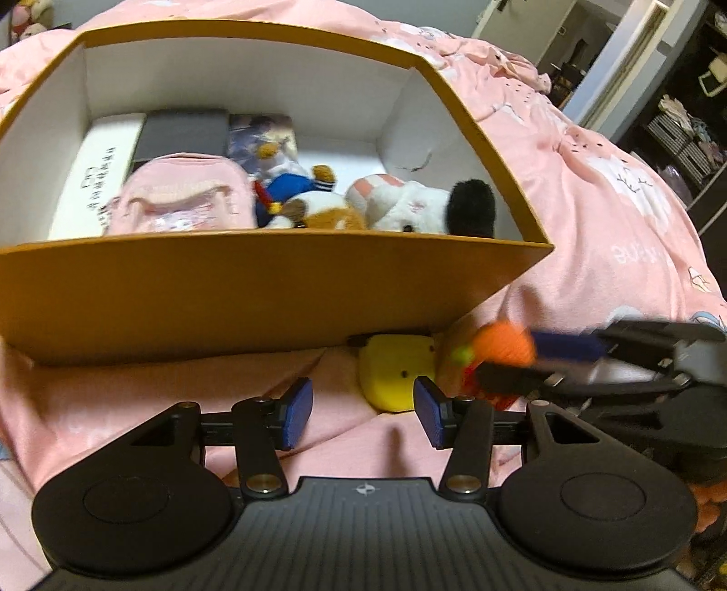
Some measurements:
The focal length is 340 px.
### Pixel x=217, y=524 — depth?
1.8 in

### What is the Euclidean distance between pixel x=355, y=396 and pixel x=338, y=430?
1.0 in

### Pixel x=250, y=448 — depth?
2.9 in

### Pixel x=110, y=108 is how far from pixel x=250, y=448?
11.8 in

